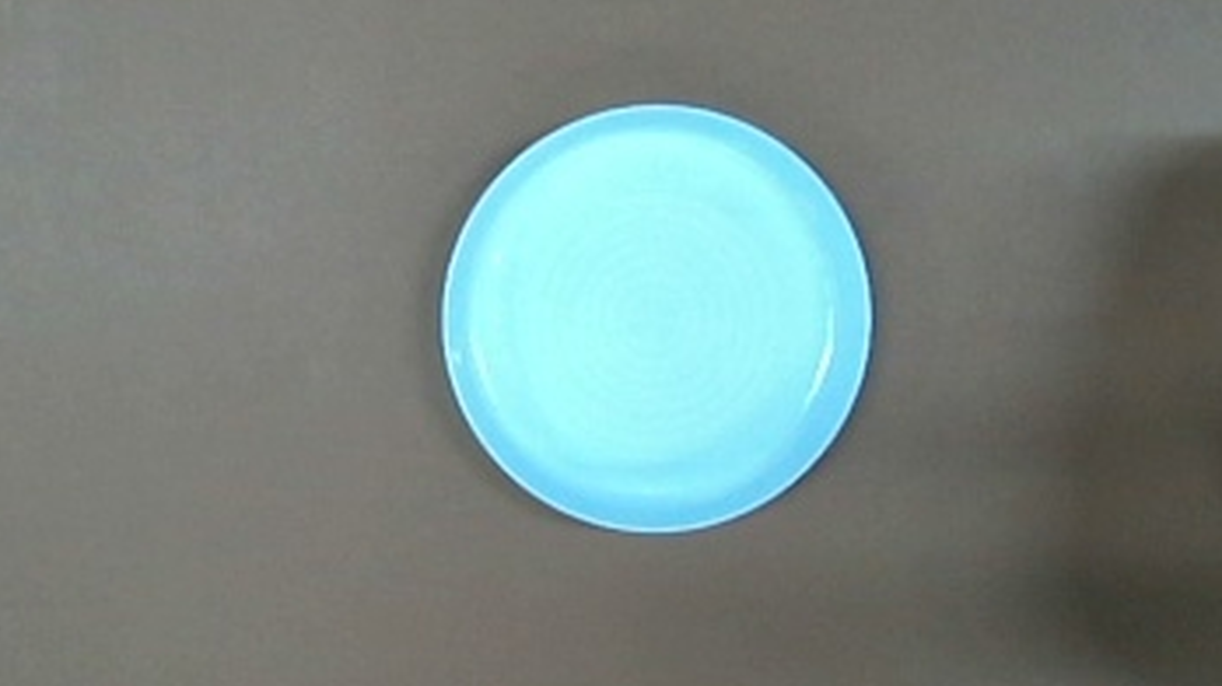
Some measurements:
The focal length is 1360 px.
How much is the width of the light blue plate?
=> Probably around 18.7 cm.
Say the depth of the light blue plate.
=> Its depth is about 60.4 cm.
